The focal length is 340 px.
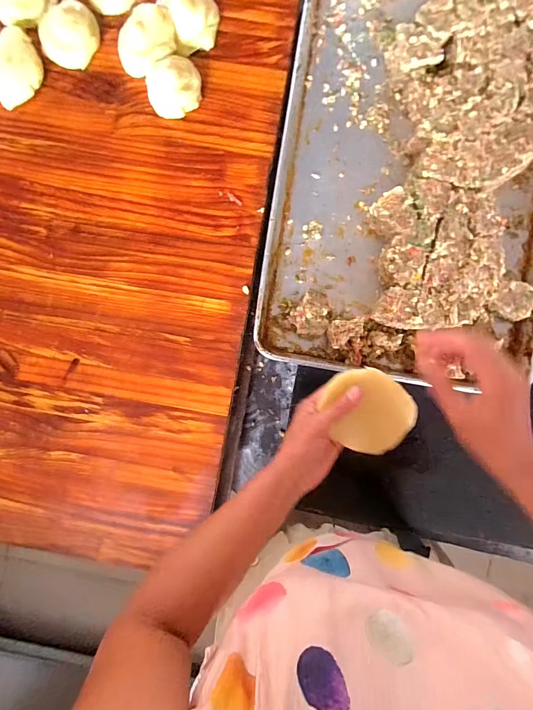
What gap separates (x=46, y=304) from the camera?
20.34 inches

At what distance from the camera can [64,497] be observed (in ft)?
1.775

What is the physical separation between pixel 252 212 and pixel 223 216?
0.142 ft

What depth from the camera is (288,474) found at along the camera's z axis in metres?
0.363

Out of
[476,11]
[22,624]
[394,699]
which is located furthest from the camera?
[22,624]

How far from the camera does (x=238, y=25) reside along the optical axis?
487 millimetres

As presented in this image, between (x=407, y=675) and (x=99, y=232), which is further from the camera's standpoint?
(x=99, y=232)

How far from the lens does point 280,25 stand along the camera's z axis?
48.6cm

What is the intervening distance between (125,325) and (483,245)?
0.522m

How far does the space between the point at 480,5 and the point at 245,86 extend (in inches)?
13.01

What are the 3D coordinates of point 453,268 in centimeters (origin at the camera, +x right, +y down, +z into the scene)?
(26.1, -12.0, 47.5)

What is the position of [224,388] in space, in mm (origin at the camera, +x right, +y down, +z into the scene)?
(-61, 50, 501)

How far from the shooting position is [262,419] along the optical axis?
55.8cm

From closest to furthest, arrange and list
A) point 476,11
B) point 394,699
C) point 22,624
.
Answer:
point 394,699, point 476,11, point 22,624

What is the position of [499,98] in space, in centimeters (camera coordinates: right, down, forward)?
(31.9, -35.1, 46.5)

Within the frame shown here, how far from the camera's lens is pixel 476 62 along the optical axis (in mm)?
467

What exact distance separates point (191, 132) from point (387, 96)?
0.304 meters

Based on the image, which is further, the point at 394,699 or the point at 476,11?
the point at 476,11

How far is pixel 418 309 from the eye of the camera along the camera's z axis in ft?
1.552

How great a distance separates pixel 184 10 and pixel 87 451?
0.634 metres

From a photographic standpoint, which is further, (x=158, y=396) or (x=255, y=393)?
(x=255, y=393)

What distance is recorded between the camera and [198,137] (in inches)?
19.46

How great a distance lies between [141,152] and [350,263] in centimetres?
35.2
